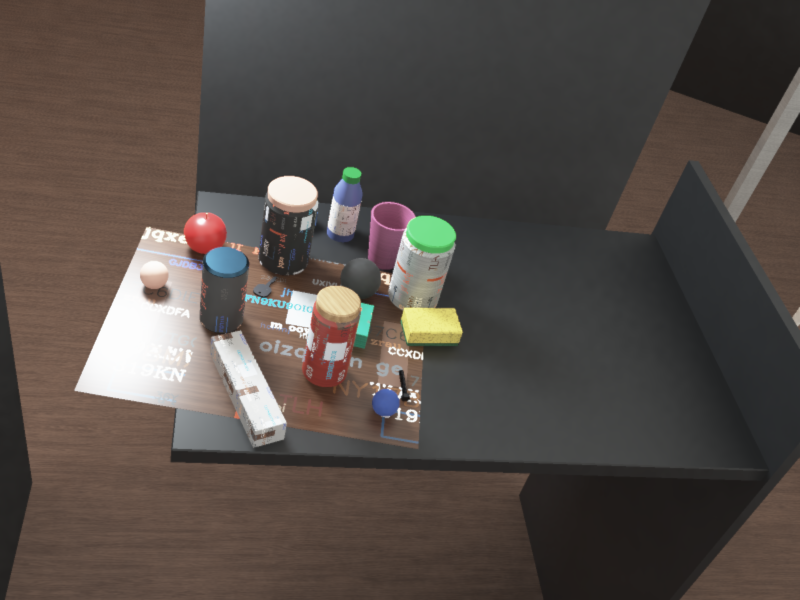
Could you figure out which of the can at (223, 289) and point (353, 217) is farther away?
point (353, 217)

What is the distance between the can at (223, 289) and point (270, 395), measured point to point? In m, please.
0.17 m

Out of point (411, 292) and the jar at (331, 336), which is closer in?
the jar at (331, 336)

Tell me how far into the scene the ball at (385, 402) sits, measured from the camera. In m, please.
1.24 m

